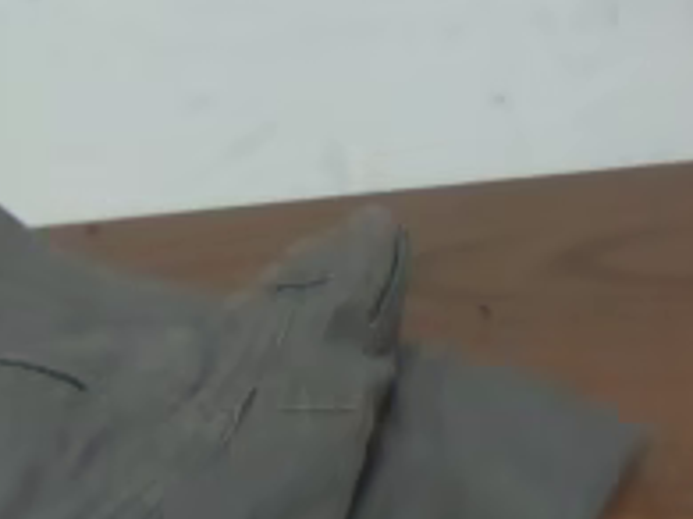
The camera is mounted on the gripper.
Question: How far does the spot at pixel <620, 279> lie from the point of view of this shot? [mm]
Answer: 510 millimeters

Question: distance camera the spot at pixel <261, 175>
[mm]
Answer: 629 millimeters

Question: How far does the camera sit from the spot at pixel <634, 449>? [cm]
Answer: 38.8 centimeters

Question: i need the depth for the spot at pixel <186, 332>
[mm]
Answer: 355 millimeters

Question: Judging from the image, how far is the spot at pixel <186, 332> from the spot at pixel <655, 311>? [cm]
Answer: 22.0 centimeters

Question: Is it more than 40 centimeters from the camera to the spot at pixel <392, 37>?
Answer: yes

